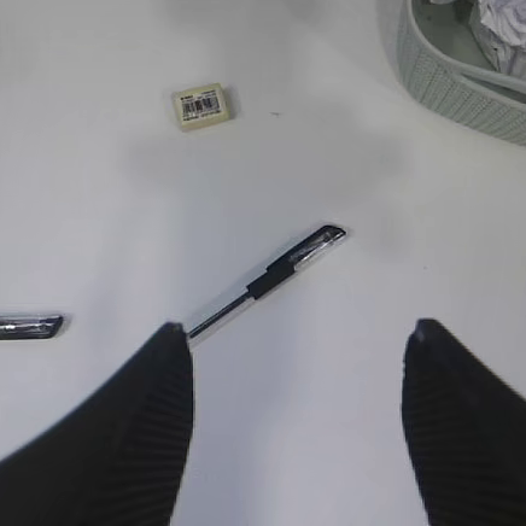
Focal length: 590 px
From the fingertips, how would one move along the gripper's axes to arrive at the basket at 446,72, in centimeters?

Right: 8.1 cm, up: 1.4 cm, forward: 20.3 cm.

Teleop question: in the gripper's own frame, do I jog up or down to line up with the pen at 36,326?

Down.

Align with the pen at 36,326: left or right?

Left.

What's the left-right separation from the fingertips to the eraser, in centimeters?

Left: 5.5 cm.

